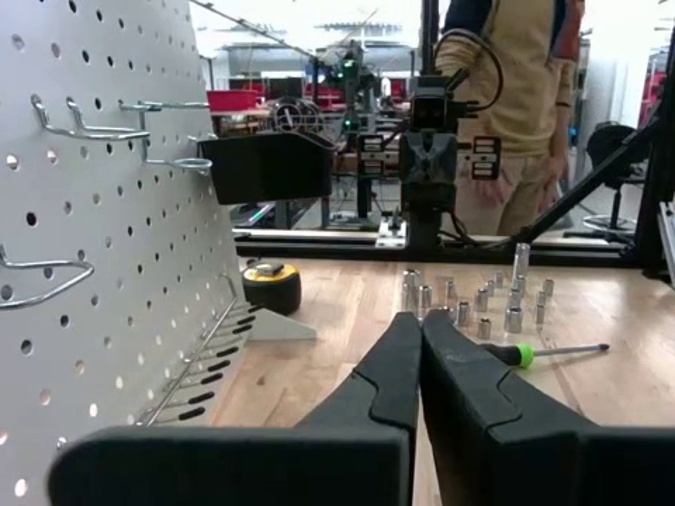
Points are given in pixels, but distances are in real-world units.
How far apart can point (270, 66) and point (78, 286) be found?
4368 millimetres

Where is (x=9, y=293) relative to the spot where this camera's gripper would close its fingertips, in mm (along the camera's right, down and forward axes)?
(-155, -4, 91)

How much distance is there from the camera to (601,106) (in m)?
4.159

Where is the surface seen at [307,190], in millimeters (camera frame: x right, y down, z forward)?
(-28, -61, 449)

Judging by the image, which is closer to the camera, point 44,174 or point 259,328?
point 44,174

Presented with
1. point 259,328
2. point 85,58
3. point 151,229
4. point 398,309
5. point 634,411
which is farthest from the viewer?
point 398,309

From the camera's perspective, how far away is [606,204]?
10.884ft

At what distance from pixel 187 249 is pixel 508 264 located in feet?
1.767

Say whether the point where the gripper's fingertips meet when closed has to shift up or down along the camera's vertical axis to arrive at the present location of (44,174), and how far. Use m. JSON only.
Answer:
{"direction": "up", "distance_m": 0.056}

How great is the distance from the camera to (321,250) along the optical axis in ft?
2.615

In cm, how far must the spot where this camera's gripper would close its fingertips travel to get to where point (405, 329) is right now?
1.7

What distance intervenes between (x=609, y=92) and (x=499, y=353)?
4643 millimetres

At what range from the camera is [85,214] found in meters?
0.252

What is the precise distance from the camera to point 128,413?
0.897 feet

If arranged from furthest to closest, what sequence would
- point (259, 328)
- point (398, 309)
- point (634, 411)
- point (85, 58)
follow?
point (398, 309)
point (259, 328)
point (634, 411)
point (85, 58)

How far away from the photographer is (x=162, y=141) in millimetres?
346

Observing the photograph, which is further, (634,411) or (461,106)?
(461,106)

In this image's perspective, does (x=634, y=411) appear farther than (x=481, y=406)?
Yes

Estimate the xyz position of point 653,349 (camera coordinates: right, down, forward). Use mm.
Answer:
(344, 105, 463)

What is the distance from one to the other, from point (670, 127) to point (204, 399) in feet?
2.317

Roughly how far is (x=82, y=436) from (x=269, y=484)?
24.1cm

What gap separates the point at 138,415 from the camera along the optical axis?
0.282 m

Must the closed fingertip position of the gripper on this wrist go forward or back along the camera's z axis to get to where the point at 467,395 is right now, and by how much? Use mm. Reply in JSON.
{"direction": "back", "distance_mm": 42}

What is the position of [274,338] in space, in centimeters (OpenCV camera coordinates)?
(-6.9, 9.5, 51.7)

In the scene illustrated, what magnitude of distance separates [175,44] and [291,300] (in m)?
0.311

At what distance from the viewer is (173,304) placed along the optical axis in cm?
34.1

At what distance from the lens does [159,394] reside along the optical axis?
0.308m
